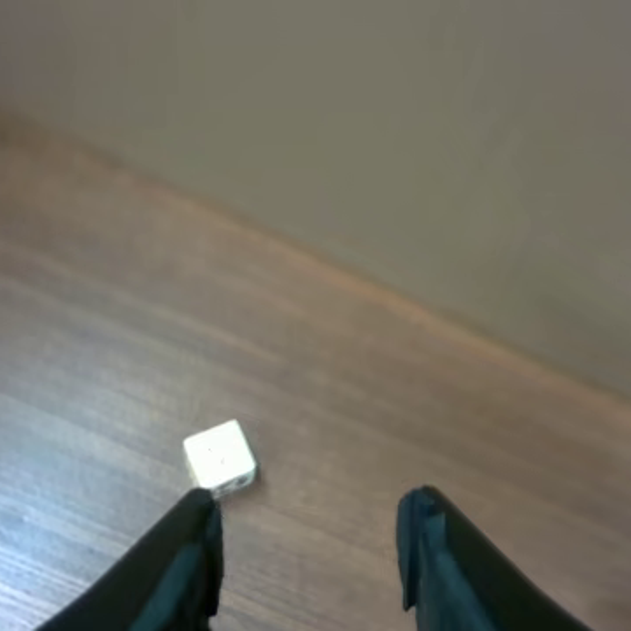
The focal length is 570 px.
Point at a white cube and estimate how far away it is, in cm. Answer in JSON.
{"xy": [218, 453], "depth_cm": 30.8}
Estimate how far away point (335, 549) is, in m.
0.319
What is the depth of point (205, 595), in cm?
8.5
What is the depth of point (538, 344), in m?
0.401
